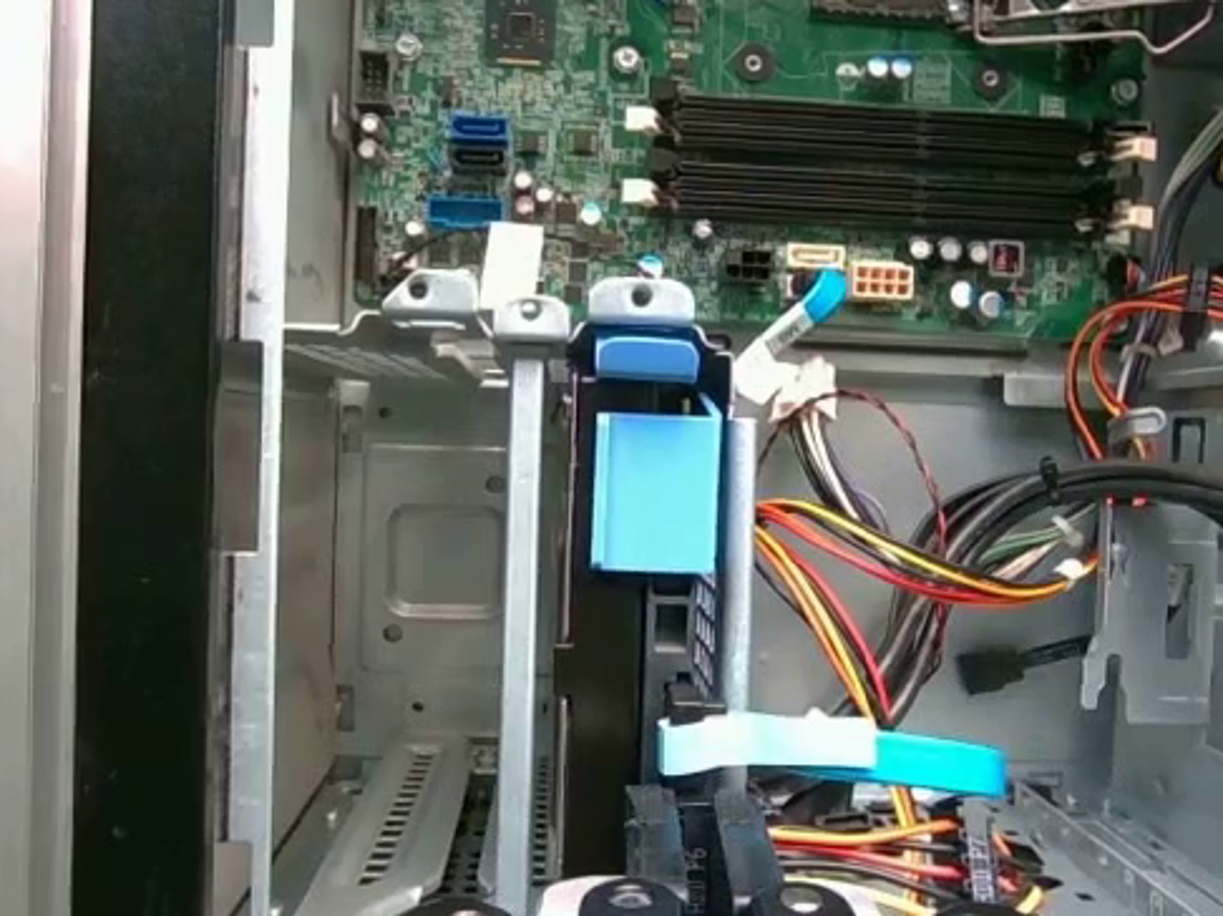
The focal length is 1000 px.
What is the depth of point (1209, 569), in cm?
27.1
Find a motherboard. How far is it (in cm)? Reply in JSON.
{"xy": [688, 54], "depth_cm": 30.0}
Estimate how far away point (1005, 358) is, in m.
0.320
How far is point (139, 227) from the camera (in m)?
0.141
